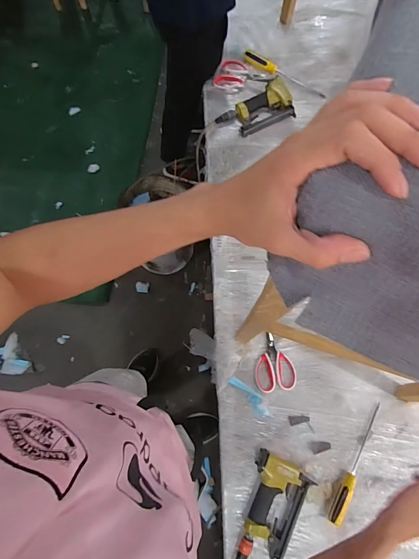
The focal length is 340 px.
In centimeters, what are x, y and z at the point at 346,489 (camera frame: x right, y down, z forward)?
(31.4, 48.2, 74.6)

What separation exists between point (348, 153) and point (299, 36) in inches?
49.13

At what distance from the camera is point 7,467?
0.186 metres

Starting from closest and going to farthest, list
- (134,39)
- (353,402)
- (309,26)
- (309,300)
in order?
(309,300) < (353,402) < (309,26) < (134,39)

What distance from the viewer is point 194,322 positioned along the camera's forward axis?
146.0 cm

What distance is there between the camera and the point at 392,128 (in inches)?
7.65

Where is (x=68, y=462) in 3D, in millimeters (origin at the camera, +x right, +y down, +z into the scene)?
(-92, 120, 218)

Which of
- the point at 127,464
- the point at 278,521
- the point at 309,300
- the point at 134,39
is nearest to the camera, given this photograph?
the point at 309,300

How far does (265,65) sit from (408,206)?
1.098 meters

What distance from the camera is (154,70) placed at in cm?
179.5

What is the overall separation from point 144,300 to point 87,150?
821 millimetres

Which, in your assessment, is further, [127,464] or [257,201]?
[127,464]

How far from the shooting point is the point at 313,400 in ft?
2.653

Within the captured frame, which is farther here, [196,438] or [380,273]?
[196,438]

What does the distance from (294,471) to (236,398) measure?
201 mm

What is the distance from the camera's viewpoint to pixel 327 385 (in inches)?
32.28

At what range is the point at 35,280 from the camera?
31.1 cm

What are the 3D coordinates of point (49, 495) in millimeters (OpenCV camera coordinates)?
(-91, 123, 189)

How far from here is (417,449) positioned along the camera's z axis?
30.68 inches

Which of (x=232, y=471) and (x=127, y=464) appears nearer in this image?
(x=127, y=464)

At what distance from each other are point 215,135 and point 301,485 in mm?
968

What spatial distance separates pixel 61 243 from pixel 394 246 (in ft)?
0.852

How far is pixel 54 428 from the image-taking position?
0.243m
